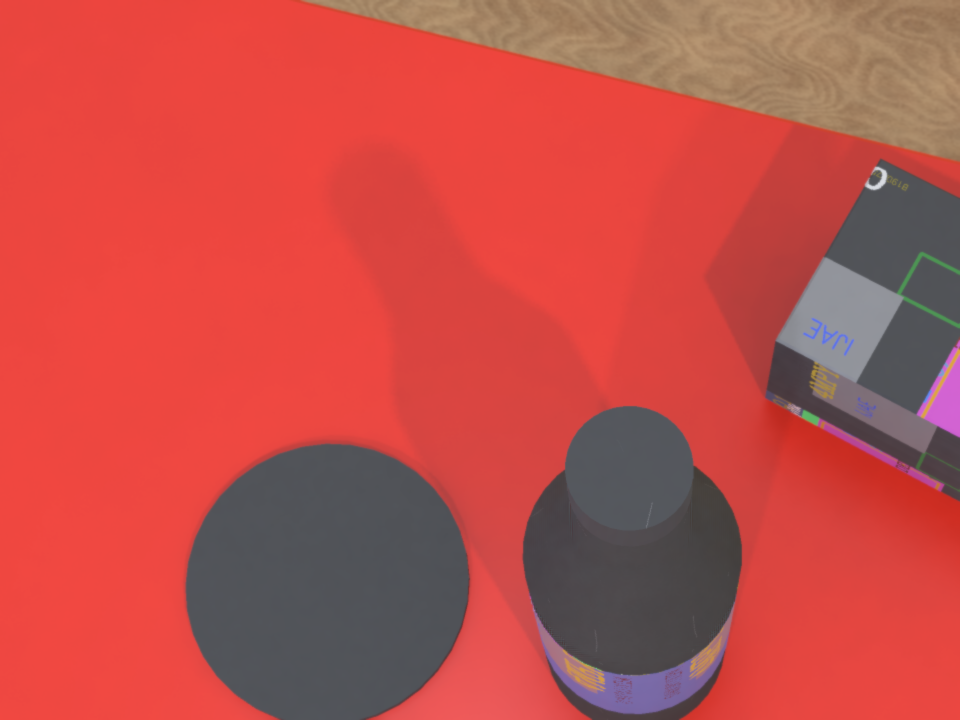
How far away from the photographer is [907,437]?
70.4cm

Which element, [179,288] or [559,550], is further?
[179,288]

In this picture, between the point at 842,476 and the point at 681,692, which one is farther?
the point at 842,476

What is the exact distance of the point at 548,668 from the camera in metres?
0.731

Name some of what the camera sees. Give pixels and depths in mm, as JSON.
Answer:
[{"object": "bottle", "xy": [632, 570], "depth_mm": 547}]

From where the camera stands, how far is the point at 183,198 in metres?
0.791

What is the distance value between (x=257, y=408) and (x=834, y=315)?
206 millimetres

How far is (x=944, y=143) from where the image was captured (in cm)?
146.9

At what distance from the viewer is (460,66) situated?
79.8 centimetres

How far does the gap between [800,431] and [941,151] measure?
779 mm

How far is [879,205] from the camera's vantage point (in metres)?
0.699

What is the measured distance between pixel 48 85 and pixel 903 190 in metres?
0.317

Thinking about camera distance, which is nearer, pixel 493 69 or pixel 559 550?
pixel 559 550

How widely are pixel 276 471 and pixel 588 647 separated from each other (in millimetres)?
195

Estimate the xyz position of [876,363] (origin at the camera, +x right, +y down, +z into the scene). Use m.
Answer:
(0.124, 0.001, 0.684)

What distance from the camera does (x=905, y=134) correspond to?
1.474m

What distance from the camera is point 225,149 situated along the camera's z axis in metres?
0.795

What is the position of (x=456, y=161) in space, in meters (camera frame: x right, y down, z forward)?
(-0.008, -0.071, 0.787)
